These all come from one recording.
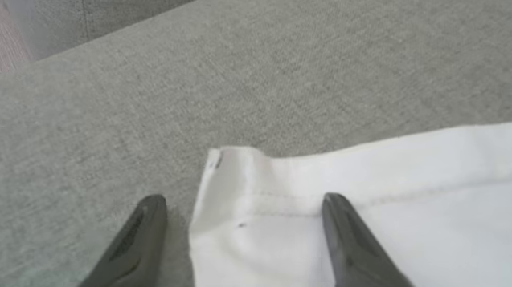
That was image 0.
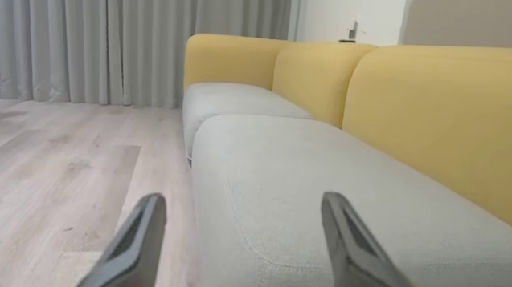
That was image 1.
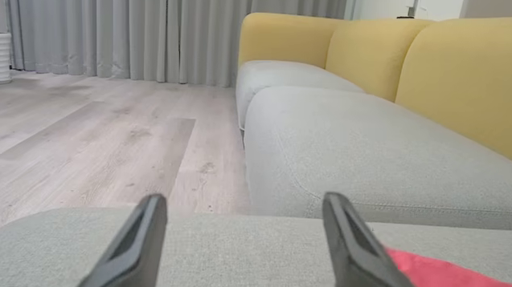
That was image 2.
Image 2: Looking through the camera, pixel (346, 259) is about 0.082 m away.
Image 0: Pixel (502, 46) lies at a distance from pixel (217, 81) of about 0.100 m.
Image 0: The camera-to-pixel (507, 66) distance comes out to 0.133 m.
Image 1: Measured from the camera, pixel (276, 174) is 0.846 m away.
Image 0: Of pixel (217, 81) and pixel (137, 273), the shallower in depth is pixel (137, 273).
